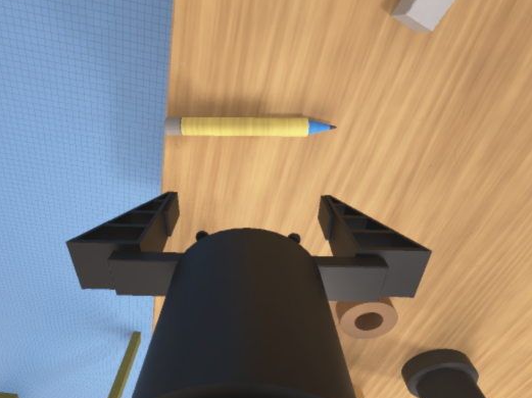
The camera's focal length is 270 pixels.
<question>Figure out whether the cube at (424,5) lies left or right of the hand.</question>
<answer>Right</answer>
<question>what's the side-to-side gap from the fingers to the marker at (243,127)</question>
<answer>Left 0.2 inches</answer>
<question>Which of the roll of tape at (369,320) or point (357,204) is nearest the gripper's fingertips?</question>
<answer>Point (357,204)</answer>
